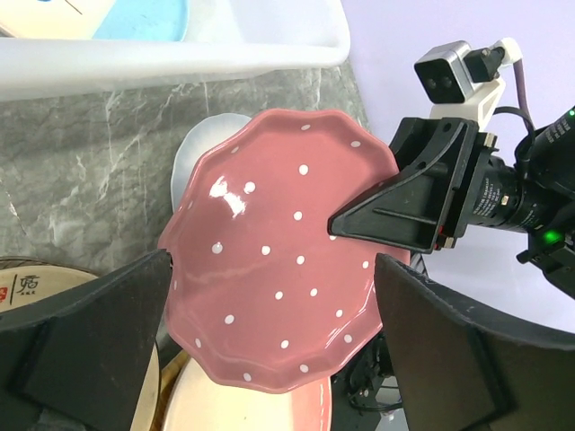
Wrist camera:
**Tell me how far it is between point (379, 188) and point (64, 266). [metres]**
0.235 metres

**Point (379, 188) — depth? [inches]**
10.1 inches

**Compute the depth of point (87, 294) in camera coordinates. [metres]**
0.094 metres

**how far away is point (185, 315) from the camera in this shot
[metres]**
0.211 metres

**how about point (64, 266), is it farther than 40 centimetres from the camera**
no

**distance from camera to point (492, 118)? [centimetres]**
60.8 centimetres

